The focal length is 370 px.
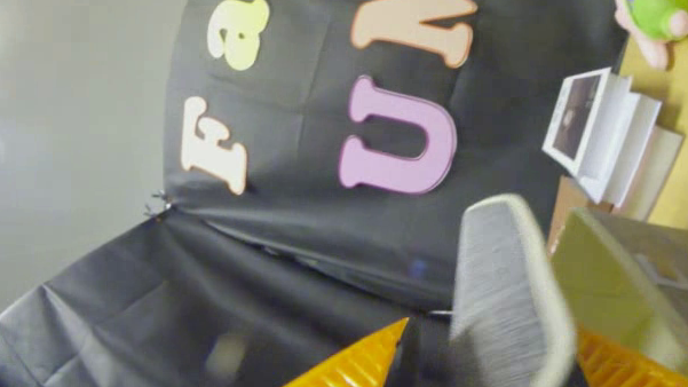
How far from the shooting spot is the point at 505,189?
0.929 metres

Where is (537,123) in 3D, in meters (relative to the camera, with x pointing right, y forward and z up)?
(0.472, 0.826, 0.204)

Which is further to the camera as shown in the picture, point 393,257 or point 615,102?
point 393,257

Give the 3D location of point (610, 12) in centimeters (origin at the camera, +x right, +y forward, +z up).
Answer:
(58.1, 61.4, 50.3)

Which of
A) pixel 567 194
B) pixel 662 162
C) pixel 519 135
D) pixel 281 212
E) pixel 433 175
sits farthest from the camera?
pixel 281 212

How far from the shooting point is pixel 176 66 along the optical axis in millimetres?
1212

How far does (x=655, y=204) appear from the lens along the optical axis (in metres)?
0.374

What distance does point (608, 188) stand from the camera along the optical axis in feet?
1.336

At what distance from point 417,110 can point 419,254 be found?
1.585ft

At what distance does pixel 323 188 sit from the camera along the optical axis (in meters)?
1.149

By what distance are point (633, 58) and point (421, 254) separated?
83.0cm

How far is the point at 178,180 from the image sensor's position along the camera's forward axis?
141.5cm

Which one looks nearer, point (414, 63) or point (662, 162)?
point (662, 162)

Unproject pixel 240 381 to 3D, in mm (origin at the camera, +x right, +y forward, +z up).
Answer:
(-288, 761, -489)

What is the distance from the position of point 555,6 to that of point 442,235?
776 millimetres

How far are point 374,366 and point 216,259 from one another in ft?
3.883

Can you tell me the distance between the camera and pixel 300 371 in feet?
2.650

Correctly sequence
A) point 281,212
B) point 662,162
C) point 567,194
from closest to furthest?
point 662,162 → point 567,194 → point 281,212

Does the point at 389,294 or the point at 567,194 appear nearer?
the point at 567,194

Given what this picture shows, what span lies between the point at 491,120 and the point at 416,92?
213 mm

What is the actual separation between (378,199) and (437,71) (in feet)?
1.467

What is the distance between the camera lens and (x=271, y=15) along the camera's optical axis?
3.247 ft

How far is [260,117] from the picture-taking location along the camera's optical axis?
1138 mm
